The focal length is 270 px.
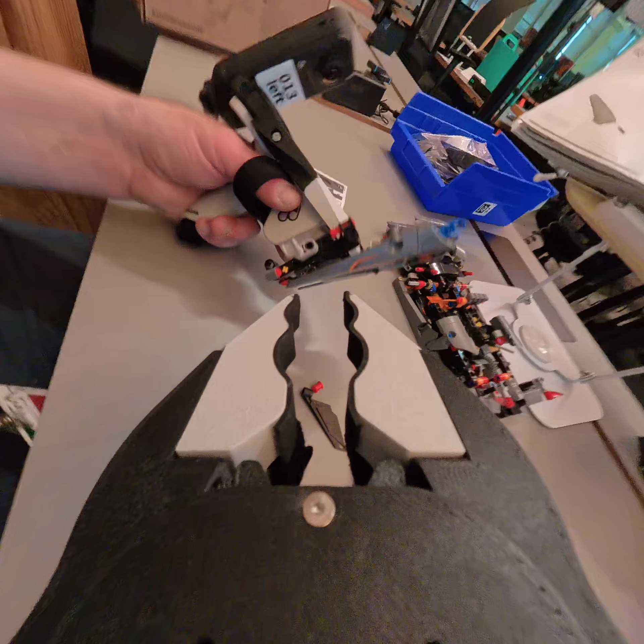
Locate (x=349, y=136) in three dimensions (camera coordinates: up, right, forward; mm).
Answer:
(361, 53, 526)

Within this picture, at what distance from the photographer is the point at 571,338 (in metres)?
0.476

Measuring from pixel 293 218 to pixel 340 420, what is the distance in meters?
0.169

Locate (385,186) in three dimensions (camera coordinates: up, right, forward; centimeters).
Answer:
(24.2, 11.4, 48.3)

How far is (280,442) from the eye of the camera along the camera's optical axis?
0.073 metres

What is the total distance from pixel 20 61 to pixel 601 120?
51.4cm

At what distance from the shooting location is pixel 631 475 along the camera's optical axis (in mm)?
349

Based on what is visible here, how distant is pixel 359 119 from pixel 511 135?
200.0 centimetres

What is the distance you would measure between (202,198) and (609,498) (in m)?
0.536

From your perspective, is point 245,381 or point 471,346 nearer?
point 245,381

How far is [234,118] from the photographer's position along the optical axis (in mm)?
220

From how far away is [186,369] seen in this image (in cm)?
20.3

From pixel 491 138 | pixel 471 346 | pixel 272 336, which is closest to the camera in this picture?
pixel 272 336

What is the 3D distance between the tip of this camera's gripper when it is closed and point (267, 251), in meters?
0.167

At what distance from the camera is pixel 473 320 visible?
0.326 meters

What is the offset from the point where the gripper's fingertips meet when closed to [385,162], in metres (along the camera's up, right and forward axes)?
(0.299, 0.124, 0.380)

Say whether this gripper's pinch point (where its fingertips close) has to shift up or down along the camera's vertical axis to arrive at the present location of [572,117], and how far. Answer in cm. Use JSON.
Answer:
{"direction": "up", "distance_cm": 22.3}

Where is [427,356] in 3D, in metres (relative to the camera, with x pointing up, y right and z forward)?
(-0.012, 0.036, 0.091)

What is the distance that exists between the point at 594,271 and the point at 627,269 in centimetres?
69.3

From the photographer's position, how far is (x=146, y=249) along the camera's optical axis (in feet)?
0.780

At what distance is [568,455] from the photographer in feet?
1.057

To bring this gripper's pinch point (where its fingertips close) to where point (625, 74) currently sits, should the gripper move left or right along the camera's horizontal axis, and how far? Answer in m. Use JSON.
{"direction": "right", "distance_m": 0.351}

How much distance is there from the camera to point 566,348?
45.4 cm

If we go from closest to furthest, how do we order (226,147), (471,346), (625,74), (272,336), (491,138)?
(272,336), (226,147), (471,346), (625,74), (491,138)

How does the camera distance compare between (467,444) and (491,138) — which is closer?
(467,444)

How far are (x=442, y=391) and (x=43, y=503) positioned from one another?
0.207 meters
